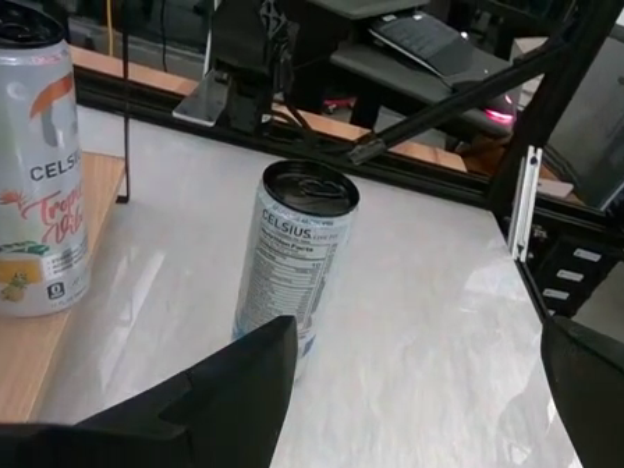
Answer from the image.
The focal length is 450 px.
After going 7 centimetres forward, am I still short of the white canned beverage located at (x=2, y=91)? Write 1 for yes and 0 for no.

1

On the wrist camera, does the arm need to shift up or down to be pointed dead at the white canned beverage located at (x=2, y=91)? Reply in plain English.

The answer is up.

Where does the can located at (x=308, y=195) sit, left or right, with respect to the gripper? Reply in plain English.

Going by the photo, left.

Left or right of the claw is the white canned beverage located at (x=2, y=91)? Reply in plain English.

Should be left.

